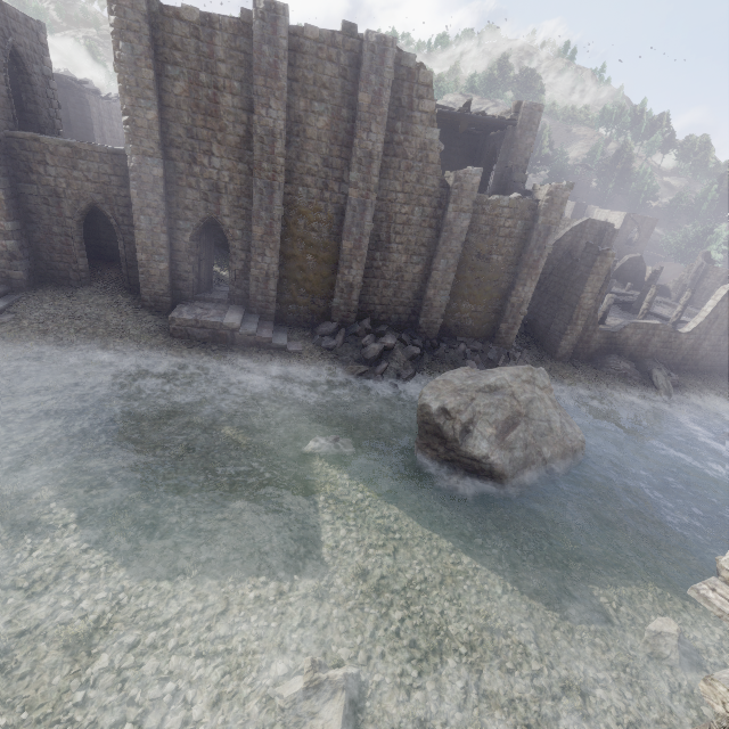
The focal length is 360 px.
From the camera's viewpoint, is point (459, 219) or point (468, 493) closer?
point (468, 493)

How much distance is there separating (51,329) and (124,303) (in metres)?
3.25

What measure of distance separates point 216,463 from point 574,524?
1245cm

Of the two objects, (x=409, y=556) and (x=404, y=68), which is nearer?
(x=409, y=556)

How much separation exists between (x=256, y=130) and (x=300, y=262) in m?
5.74

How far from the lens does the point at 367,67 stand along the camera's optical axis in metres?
14.9

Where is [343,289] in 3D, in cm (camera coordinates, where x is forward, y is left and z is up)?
(1905, 110, 390)

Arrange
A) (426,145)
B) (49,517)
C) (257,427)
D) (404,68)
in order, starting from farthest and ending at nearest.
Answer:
(426,145) > (404,68) > (257,427) > (49,517)

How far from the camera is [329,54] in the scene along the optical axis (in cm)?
1477

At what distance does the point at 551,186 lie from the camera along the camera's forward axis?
18.3m

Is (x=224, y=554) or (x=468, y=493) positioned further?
(x=468, y=493)

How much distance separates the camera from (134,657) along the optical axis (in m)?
7.07

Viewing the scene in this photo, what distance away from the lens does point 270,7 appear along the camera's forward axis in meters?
13.5

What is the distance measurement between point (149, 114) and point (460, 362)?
1830 centimetres

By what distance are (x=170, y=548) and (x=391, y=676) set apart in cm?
593

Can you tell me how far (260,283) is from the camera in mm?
18172

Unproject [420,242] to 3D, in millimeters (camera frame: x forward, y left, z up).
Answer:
(18969, -2934, 6372)

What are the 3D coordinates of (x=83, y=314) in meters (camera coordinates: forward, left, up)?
(16.44, 12.66, 2.23)

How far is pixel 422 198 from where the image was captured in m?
18.0

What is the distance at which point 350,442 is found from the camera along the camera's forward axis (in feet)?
44.9

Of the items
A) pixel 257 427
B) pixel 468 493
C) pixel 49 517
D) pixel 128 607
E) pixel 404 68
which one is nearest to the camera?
pixel 128 607

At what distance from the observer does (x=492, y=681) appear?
7871mm

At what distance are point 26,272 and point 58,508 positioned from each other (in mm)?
13011
